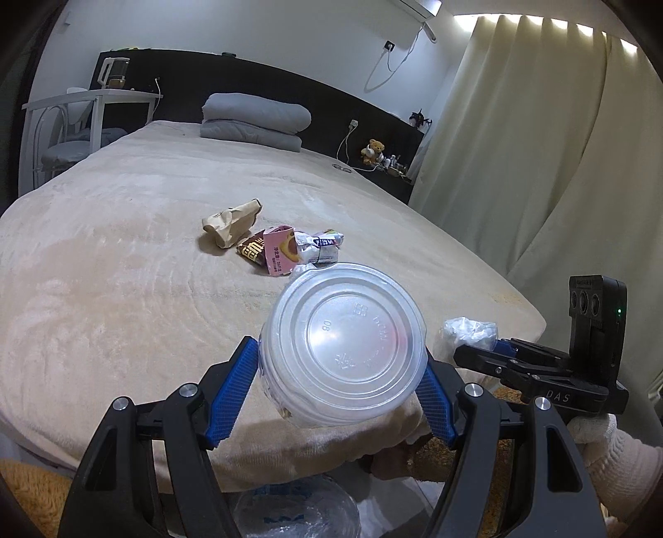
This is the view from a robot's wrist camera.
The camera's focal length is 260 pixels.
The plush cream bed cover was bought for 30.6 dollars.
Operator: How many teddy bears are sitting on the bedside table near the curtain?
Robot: One
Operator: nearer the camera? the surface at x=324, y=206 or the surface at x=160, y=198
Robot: the surface at x=160, y=198
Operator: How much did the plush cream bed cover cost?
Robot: It cost 30.6 dollars.
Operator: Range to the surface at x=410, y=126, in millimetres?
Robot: 2121 millimeters
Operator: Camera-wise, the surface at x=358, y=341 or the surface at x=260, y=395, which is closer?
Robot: the surface at x=358, y=341
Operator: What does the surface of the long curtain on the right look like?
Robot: It is a plain cream colour with long vertical folds.
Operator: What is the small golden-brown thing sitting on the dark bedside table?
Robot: It is a teddy bear.
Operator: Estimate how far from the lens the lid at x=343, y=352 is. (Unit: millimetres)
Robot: 80 millimeters
